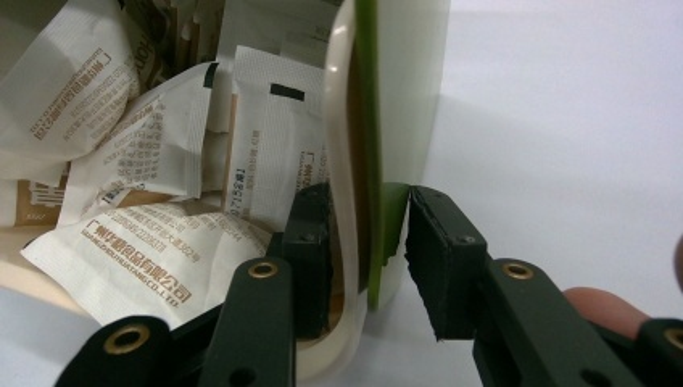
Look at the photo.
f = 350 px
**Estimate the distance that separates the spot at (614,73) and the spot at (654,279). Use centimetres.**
around 11.8 cm

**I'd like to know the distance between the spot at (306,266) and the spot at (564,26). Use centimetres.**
around 23.7 cm

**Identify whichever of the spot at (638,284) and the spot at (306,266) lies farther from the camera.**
the spot at (638,284)

